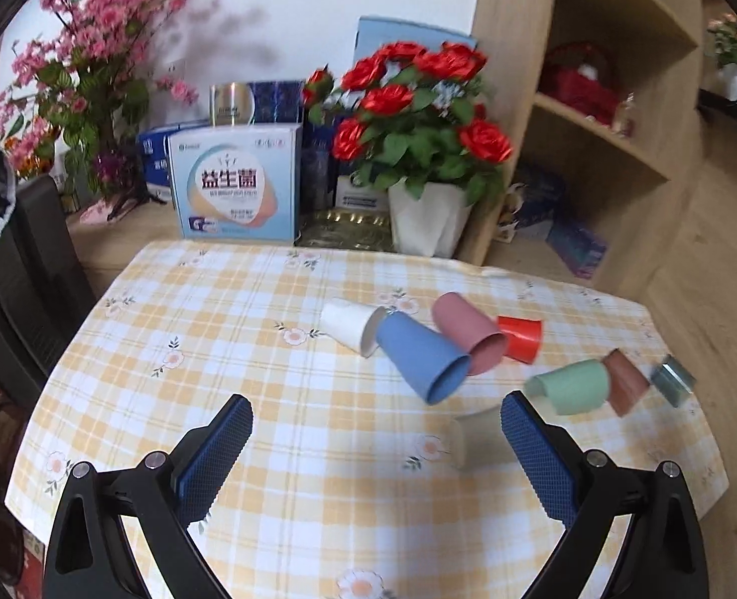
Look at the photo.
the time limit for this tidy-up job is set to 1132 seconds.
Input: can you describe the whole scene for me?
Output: a table with a yellow and white checked floral cloth has several colourful cups lying on their sides, mostly toward the right. behind it are boxes, a white pot of red flowers, pink blossoms and wooden shelves. two black gripper arms with blue pads reach in from the bottom.
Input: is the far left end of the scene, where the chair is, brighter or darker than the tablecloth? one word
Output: darker
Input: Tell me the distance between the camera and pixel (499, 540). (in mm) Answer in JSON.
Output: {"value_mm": 217}
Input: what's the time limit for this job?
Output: the time limit is 1132 seconds.
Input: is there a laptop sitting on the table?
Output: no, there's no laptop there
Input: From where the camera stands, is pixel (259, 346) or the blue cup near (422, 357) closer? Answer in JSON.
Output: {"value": "blue cup near (422, 357)"}
